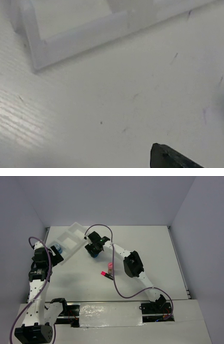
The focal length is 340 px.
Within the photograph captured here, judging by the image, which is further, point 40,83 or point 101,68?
point 101,68

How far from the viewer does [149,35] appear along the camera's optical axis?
1.307 feet

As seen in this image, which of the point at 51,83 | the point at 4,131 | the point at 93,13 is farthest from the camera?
the point at 93,13

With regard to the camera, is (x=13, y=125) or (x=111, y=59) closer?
(x=13, y=125)

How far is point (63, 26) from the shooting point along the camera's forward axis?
36.6 cm

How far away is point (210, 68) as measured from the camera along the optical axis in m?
0.417

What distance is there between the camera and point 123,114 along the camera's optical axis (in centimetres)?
37.4

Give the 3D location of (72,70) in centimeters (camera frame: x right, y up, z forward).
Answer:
(-4.3, 1.4, 36.4)

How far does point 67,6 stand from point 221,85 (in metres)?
0.202

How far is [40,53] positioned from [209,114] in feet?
0.694

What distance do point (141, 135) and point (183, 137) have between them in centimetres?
5.0

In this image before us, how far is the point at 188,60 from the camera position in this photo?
0.409 m

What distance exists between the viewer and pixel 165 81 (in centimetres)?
39.5

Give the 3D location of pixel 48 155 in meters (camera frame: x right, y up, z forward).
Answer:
(-0.065, -0.074, 0.341)

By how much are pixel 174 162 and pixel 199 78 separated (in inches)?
11.82

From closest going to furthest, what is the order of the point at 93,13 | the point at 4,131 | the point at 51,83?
the point at 4,131 → the point at 51,83 → the point at 93,13

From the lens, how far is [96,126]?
36.2 centimetres

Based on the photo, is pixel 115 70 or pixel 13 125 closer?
pixel 13 125

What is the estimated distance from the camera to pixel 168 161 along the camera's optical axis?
5.01 inches

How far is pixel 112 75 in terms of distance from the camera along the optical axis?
0.377m

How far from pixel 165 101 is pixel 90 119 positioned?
90 millimetres

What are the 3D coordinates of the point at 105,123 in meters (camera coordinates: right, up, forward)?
(-0.007, -0.043, 0.366)

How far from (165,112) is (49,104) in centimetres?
13.2
